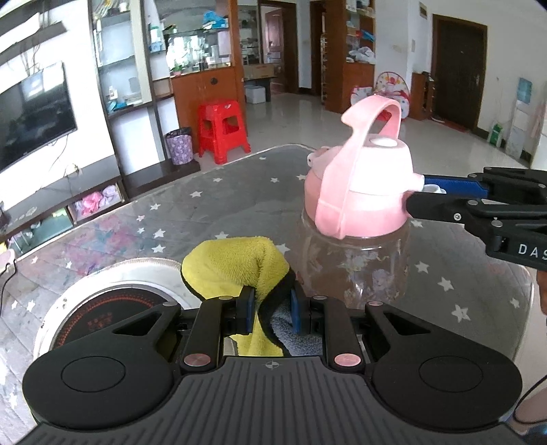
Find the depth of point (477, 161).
about 2357 mm
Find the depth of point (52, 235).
about 1378 mm
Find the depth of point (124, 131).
about 1846 mm
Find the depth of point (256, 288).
about 133 mm
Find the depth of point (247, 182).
about 554 mm
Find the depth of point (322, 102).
about 3890 mm
